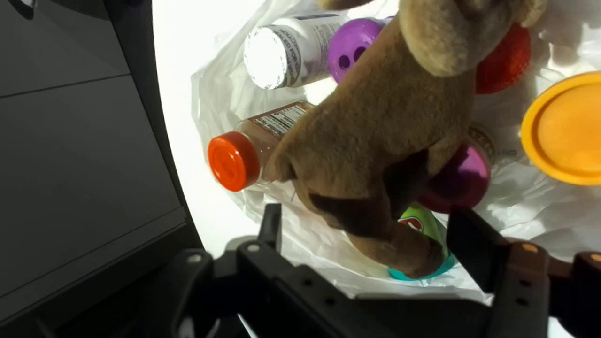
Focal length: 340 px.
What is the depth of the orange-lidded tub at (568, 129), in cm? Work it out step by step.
True size ~ 4.6 cm
Edges: (560, 81), (560, 180)
Apparent size = 180 - 81 = 99 px
Depth = focal length * true size / apparent size = 340 * 4.6 / 99 = 15.8 cm
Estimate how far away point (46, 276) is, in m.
1.98
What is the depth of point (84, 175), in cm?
203.0
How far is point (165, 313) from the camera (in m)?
0.09
